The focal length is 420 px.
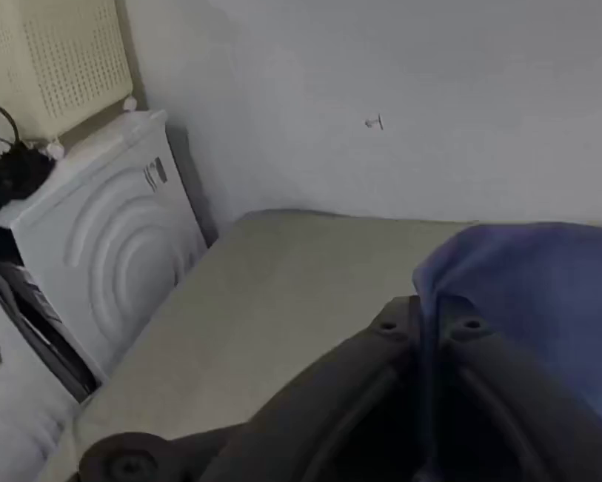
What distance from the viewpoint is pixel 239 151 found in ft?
4.173

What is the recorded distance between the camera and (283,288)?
3.265ft

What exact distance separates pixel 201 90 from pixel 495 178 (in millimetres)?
881

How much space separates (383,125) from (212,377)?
713 millimetres

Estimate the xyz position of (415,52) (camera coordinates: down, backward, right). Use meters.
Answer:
(-0.432, -0.870, 0.253)

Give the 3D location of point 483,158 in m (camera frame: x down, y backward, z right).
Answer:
(-0.196, -0.960, 0.449)

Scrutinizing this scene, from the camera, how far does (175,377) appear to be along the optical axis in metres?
0.847

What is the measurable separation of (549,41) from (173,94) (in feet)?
3.582

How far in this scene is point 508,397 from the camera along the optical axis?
0.070m

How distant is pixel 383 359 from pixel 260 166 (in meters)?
1.219

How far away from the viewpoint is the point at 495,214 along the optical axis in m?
1.042

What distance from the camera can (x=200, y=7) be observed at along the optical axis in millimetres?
1038

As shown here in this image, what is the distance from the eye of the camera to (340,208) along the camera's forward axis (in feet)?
4.060

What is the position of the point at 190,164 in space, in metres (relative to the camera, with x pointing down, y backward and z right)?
(-0.237, -1.400, -0.378)

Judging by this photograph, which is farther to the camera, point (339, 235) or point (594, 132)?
point (339, 235)

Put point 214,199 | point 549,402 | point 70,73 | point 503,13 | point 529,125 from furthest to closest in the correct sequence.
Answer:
point 214,199 → point 70,73 → point 529,125 → point 503,13 → point 549,402

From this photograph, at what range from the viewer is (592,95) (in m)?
0.747

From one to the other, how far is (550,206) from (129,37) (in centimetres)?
136.4

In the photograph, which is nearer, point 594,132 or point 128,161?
point 594,132

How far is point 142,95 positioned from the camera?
1.307m

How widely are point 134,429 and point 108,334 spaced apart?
32.7 centimetres

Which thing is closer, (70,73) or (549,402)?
(549,402)

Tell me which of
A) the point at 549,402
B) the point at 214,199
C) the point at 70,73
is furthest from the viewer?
the point at 214,199
